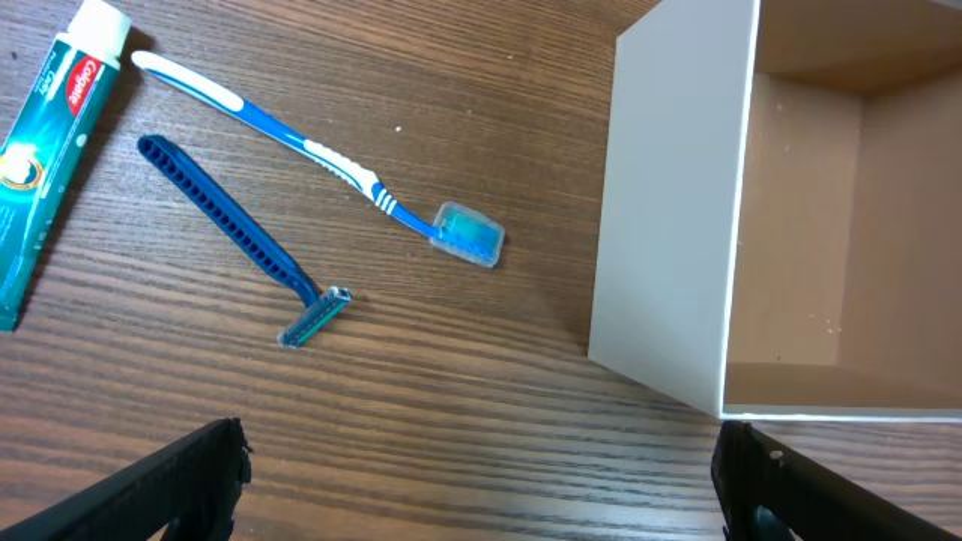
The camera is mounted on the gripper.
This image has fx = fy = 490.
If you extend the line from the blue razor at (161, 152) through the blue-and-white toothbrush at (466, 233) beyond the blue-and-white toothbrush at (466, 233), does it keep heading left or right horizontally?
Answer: right
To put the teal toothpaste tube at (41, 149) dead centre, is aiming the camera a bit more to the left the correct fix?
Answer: yes
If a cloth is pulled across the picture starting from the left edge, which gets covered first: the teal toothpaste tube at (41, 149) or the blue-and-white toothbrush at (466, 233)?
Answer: the teal toothpaste tube
